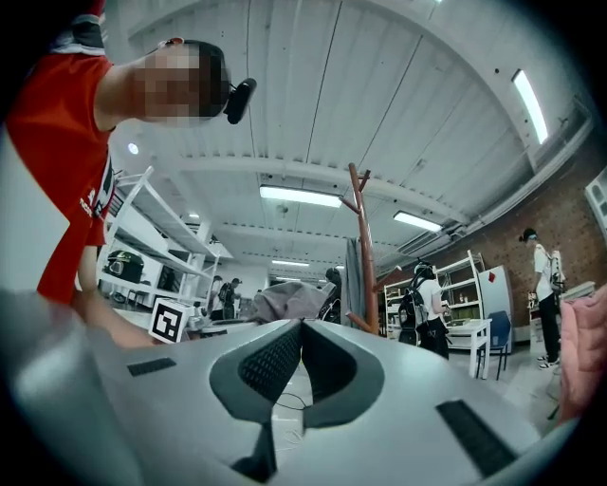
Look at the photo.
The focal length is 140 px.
Q1. Which of the spot at pixel (335, 211) or the coat rack at (365, 248) is the shorter distance from the camera? Answer in a sentence.
A1. Of the two, the spot at pixel (335, 211) and the coat rack at (365, 248), the one nearest the camera is the coat rack at (365, 248).

Q2. The coat rack at (365, 248) from the spot at pixel (310, 232), distance? (in metres) Answer in a sentence.
A2. Measured in 3D, the distance from the coat rack at (365, 248) to the spot at pixel (310, 232) is 2.89 m.

Q3. Give the 3D distance separating the spot at pixel (210, 231) and the spot at pixel (225, 181). (in metres) Answer in a sentence.
A3. The 3D distance between the spot at pixel (210, 231) and the spot at pixel (225, 181) comes to 1.23 m.

